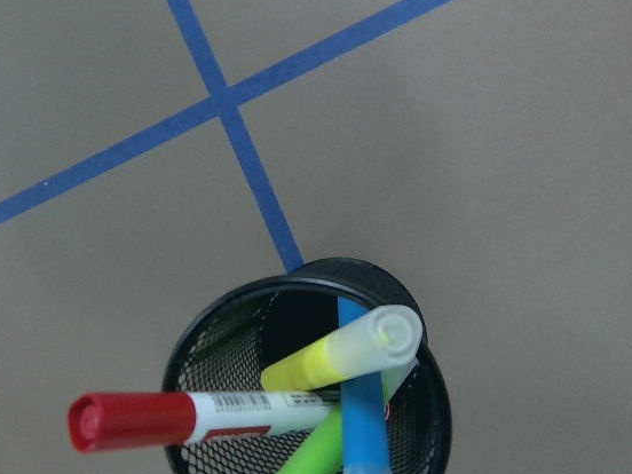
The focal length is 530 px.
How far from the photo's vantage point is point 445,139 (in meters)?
0.238

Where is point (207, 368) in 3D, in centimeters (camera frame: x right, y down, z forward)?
(-3.8, 4.7, 18.9)

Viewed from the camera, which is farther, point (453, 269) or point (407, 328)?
point (453, 269)

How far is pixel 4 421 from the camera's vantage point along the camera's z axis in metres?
0.287

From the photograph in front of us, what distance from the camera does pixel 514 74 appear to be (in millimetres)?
232

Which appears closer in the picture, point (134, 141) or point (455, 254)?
point (455, 254)

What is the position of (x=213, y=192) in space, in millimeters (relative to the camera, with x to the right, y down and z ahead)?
(-50, -21, 259)

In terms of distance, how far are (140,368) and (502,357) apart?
17.8 cm

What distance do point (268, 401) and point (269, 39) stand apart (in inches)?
6.47

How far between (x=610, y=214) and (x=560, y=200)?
2.2 centimetres

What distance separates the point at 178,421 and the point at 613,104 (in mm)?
214

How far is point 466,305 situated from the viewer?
9.48 inches

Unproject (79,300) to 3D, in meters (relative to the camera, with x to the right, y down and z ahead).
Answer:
(-0.121, 0.033, 0.275)

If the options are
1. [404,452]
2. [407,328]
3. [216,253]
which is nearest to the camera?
[407,328]

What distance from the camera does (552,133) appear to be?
0.755 feet

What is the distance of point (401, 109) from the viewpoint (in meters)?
0.241

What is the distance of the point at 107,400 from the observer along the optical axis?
0.451 feet

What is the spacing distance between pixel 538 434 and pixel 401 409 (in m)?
0.076

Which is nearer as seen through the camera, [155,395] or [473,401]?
[155,395]

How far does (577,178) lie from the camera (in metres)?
0.229

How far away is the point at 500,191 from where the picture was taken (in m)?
0.235

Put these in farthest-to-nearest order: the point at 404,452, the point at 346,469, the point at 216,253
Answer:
the point at 216,253
the point at 404,452
the point at 346,469

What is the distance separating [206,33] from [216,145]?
0.053 meters
